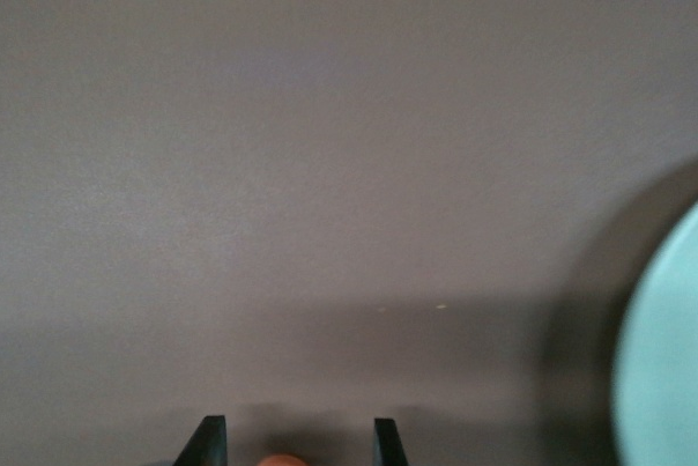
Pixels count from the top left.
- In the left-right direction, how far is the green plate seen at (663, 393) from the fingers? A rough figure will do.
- 14 centimetres to the right
